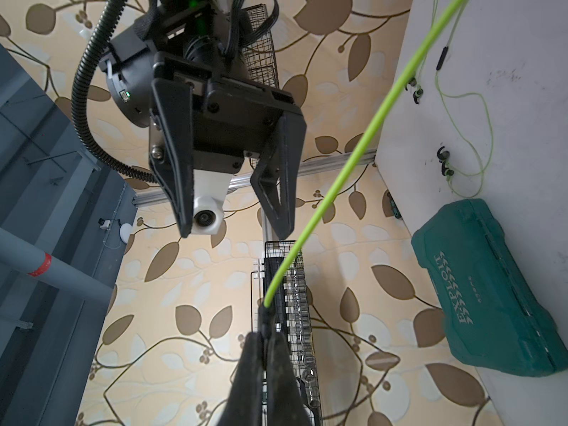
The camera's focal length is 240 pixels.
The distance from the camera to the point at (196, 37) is 17.3 cm.
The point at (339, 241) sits 74.8 cm from the camera.
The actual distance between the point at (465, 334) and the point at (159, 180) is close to 53.9 cm.
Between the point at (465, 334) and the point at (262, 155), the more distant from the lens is the point at (465, 334).
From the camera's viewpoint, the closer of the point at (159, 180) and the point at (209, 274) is the point at (159, 180).
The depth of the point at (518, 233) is 37.5 cm.
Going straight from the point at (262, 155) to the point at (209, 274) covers 60.3 cm.
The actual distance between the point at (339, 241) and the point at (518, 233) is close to 41.5 cm.
